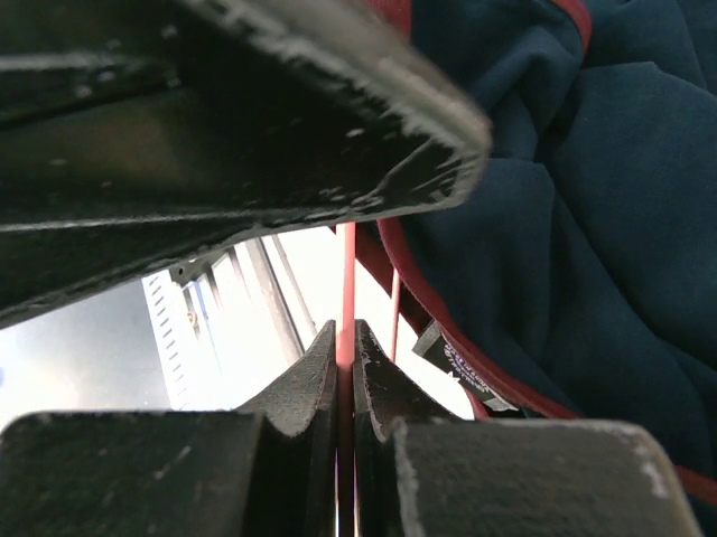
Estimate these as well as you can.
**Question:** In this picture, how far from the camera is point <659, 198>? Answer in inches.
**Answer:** Approximately 5 in.

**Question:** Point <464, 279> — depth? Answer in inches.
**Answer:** Maybe 6 in.

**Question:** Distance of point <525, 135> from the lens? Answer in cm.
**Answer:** About 15 cm.

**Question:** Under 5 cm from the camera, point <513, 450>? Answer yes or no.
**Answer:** yes

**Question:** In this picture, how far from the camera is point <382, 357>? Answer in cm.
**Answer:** Looks like 11 cm.

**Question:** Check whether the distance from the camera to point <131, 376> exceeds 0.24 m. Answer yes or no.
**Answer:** yes

